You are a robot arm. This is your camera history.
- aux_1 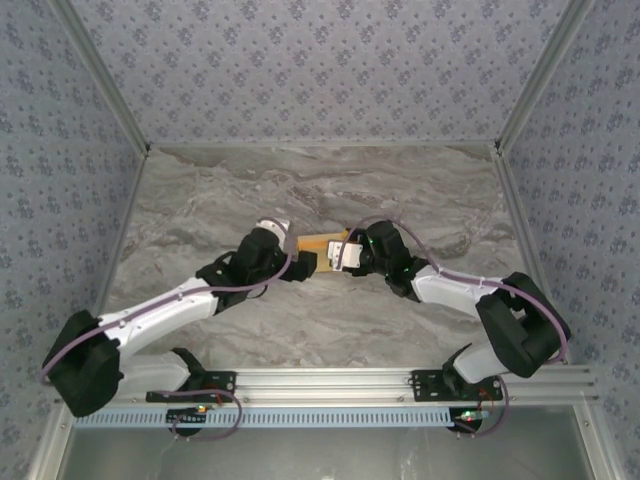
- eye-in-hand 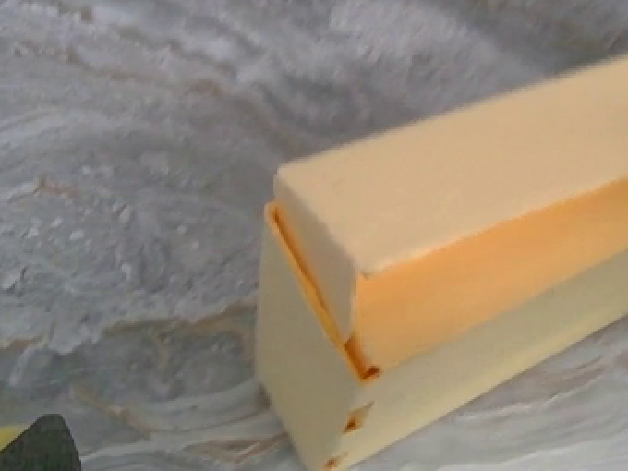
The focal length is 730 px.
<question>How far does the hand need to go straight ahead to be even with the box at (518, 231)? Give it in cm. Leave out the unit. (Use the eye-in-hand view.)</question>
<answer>4.8</answer>
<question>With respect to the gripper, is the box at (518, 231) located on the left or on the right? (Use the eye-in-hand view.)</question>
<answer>right</answer>
